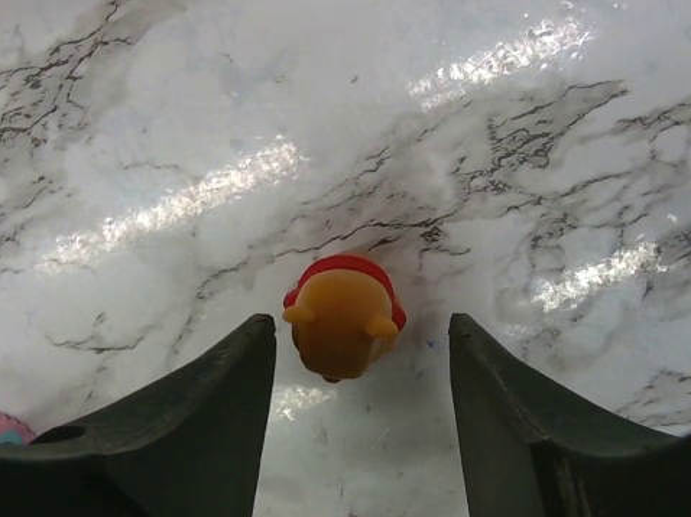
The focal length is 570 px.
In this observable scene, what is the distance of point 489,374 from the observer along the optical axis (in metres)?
0.10

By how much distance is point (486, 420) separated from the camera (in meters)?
0.09

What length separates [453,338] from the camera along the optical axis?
13.8 cm

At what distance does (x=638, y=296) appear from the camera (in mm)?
160

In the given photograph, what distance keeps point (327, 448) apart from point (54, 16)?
0.15 meters

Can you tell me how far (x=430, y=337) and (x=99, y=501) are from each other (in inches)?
4.73

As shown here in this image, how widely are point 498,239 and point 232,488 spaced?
9.8cm

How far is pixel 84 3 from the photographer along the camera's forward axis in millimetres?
164

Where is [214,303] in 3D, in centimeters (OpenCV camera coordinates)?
(-3.9, 1.4, 17.4)

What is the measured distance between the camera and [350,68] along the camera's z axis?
15.9 centimetres

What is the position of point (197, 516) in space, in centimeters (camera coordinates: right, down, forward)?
(-2.3, 4.0, 8.9)

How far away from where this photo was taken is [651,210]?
15.6cm

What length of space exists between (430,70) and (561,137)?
1.64 inches

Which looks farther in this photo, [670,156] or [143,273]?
[143,273]

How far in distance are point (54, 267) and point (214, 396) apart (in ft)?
0.35

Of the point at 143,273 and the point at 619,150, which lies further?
the point at 143,273

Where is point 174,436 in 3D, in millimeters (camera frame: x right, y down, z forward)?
(-24, 25, 80)

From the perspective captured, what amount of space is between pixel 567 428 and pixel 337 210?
0.10m

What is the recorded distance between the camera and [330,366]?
12.9 centimetres

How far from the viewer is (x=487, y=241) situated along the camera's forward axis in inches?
6.38

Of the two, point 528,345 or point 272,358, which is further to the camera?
point 528,345
